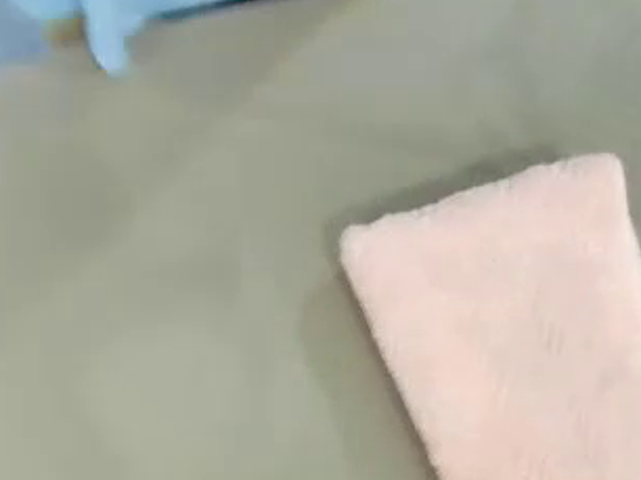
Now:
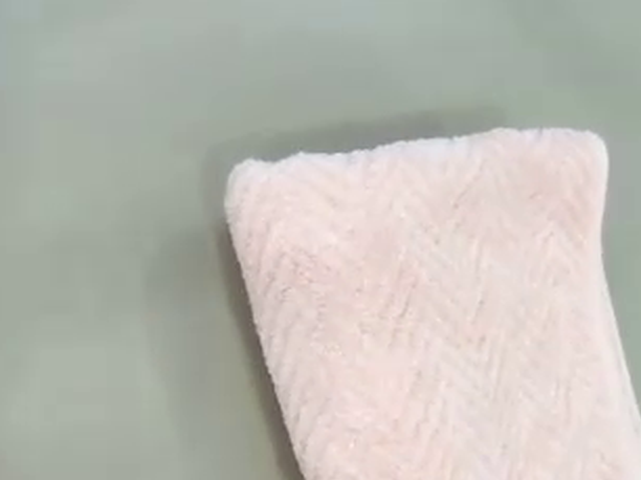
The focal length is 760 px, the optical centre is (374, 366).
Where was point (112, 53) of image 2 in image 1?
[242, 163]
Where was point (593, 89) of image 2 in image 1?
[625, 109]
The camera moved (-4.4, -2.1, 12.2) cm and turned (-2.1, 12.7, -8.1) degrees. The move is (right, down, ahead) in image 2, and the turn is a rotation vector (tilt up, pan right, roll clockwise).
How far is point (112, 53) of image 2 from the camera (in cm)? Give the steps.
In image 1: (242, 163)
Lens distortion: too large to triangulate
Depth by eye ≈ 29.8 cm
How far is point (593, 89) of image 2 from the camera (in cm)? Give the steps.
In image 1: (625, 109)
Lens distortion: too large to triangulate
Depth by eye ≈ 46.9 cm
